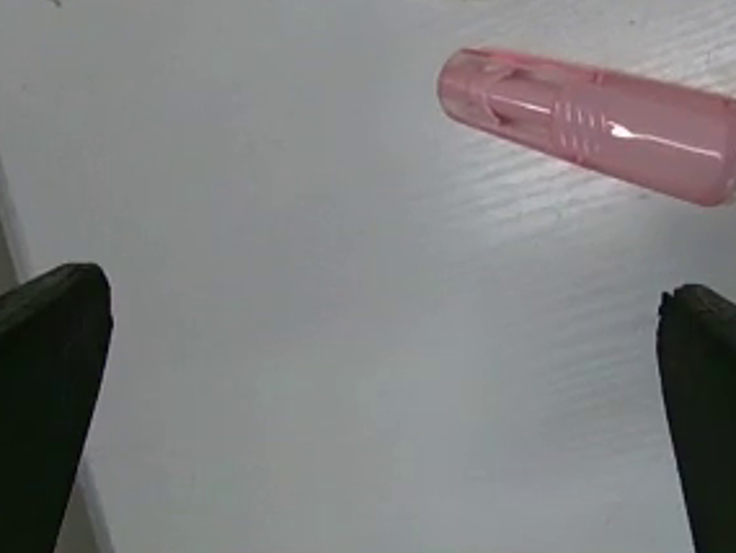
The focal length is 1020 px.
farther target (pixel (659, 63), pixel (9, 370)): Pixel (659, 63)
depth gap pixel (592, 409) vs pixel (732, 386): 6.5 in
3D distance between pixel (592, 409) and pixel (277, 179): 4.7 in
